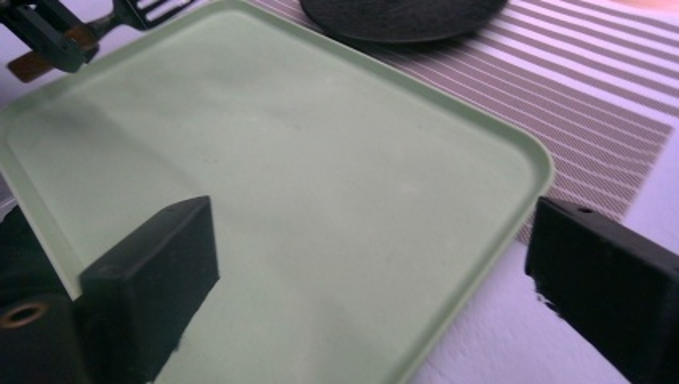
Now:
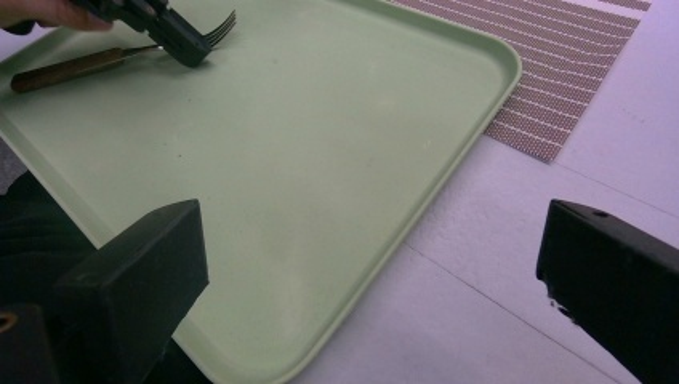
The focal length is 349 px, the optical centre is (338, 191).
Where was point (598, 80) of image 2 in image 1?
[633, 191]
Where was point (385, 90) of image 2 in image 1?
[409, 174]
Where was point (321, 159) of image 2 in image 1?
[337, 246]
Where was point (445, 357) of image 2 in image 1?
out of view
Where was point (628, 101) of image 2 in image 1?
[665, 217]
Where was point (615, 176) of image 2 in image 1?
hidden
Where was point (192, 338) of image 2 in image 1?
out of view
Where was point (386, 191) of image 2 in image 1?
[406, 292]
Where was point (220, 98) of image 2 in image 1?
[236, 162]
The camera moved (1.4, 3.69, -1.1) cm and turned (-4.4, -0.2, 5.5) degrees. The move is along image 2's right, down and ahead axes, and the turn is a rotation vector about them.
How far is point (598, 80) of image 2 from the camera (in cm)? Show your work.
Match in image 1: (633, 191)
Lens distortion: small
Without the rotation = (633, 191) rotated by (4.4, 0.2, -5.5) degrees = (634, 136)
Disparity in y = 136 − 80 = 56 px
Pixels from centre = 136 − 191 = -55 px
Depth = (focal length × move down − pixels from centre × move ahead) ÷ disparity = (349 × 3.69 − (-55) × (-1.1)) ÷ 56 = (1287.81 − 60.5) ÷ 56 = 1227.31 ÷ 56 = 21.9 cm
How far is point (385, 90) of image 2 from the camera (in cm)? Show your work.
Match in image 1: (409, 174)
Lens distortion: small
Without the rotation = (409, 174) rotated by (4.4, 0.2, -5.5) degrees = (408, 140)
Disparity in y = 140 − 90 = 50 px
Pixels from centre = 140 − 191 = -51 px
Depth = (focal length × move down − pixels from centre × move ahead) ÷ disparity = (349 × 3.69 − (-51) × (-1.1)) ÷ 50 = (1287.81 − 56.1) ÷ 50 = 1231.71 ÷ 50 = 24.6 cm
